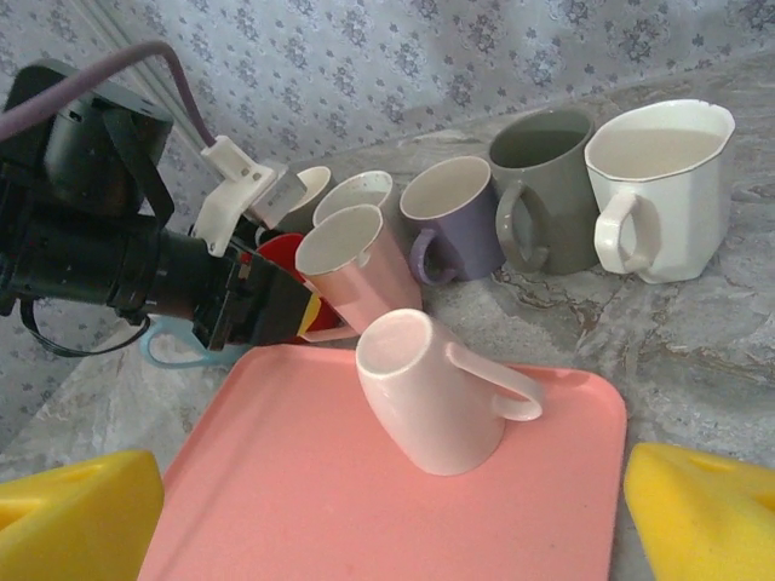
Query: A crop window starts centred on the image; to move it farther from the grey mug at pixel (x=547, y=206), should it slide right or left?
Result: Left.
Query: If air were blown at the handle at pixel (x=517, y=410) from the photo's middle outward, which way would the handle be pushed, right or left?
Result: Right.
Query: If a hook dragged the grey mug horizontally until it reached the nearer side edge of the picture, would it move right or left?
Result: Right.
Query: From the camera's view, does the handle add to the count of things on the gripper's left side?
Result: No.
